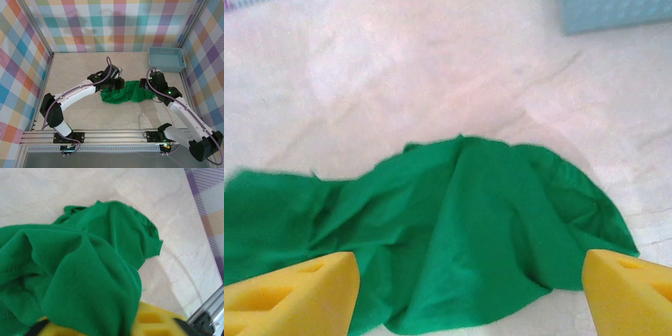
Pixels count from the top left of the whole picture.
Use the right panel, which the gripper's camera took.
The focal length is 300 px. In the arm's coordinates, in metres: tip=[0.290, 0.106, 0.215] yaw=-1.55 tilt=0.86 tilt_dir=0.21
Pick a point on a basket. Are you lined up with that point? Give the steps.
Basket: at (636, 0)
Going straight down, the gripper lands at: (515, 269)
Gap right in the image ≈ 0.140 m
Gap up in the image ≈ 0.247 m
Image right, in the arm's axes = (cos(yaw), sin(yaw)) = (cos(-1.55), sin(-1.55)) = (0.021, -1.000)
Image up, in the arm's axes = (-sin(yaw), cos(yaw)) = (1.000, 0.021)
Move = gap right · image right + gap up · image up = 0.140 · (0.021, -1.000) + 0.247 · (1.000, 0.021) = (0.250, -0.135) m
Target = tip + move = (0.290, 0.106) + (0.250, -0.135) = (0.540, -0.029) m
Length of the move = √(0.250² + (-0.135)²) = 0.284 m
Lined up (within 0.02 m)? 0.284 ≥ 0.02, so no
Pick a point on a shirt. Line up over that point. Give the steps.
Shirt: at (453, 221)
Going straight down, the gripper lands at: (515, 269)
Gap right in the image ≈ -0.051 m
Gap up in the image ≈ 0.041 m
Image right, in the arm's axes = (cos(yaw), sin(yaw)) = (cos(-1.55), sin(-1.55)) = (0.021, -1.000)
Image up, in the arm's axes = (-sin(yaw), cos(yaw)) = (1.000, 0.021)
Move = gap right · image right + gap up · image up = -0.051 · (0.021, -1.000) + 0.041 · (1.000, 0.021) = (0.040, 0.052) m
Target = tip + move = (0.290, 0.106) + (0.040, 0.052) = (0.330, 0.158) m
Length of the move = √(0.040² + 0.052²) = 0.066 m
Lined up already (within 0.02 m)? 0.066 ≥ 0.02, so no
